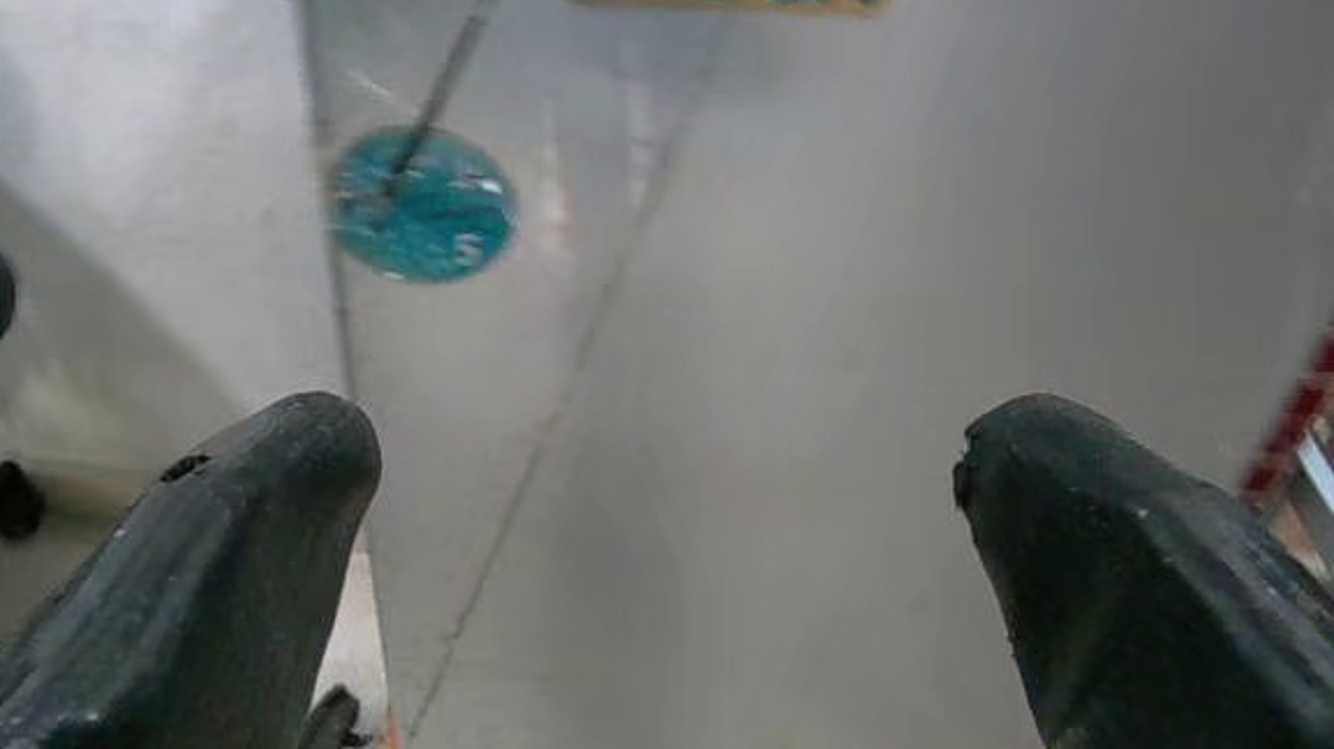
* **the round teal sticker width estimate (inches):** 2.8
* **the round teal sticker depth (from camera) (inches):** 14.5
